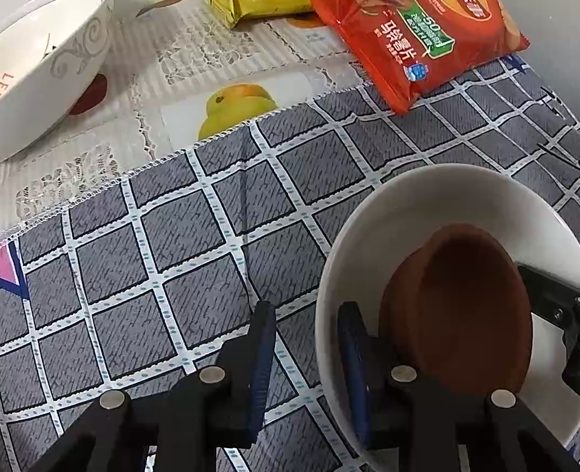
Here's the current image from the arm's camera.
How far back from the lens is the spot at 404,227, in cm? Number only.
11.6

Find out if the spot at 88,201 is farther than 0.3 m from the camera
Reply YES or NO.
NO

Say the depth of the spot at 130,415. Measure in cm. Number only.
6.5

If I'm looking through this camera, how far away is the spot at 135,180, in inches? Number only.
6.7

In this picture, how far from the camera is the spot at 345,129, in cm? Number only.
18.4

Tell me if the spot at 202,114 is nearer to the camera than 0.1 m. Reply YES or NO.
NO

